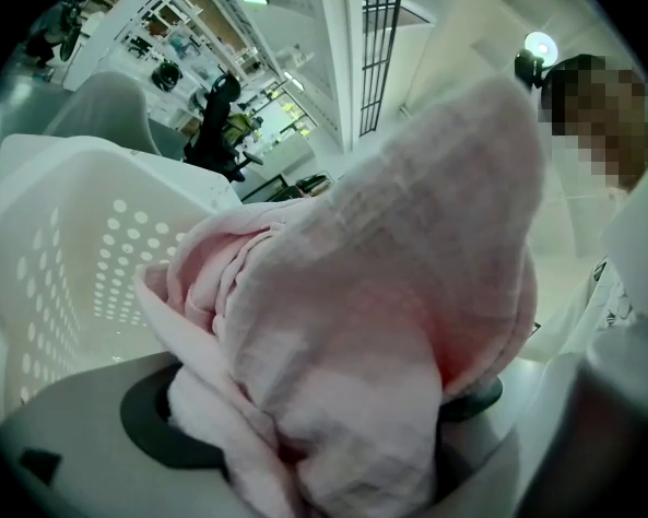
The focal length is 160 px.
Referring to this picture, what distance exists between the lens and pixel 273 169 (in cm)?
463.7

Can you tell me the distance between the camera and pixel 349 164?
4.741 meters

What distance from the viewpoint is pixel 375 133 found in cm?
445.6

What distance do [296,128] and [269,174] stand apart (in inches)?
81.26

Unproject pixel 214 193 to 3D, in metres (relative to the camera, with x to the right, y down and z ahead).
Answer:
(-0.371, -0.223, 0.485)

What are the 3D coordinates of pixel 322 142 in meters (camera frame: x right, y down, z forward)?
(-0.046, -3.744, 4.695)

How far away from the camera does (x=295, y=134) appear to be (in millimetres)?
4418

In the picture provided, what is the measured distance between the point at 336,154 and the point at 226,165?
4.377 m

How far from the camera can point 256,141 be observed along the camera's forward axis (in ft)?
15.996

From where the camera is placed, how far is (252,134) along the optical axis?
483.7cm

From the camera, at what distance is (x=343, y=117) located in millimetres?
3113

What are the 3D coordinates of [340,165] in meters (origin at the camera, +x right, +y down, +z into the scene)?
(0.503, -2.930, 4.770)

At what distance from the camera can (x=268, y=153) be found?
15.018 ft

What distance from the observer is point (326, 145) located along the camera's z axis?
4703 millimetres
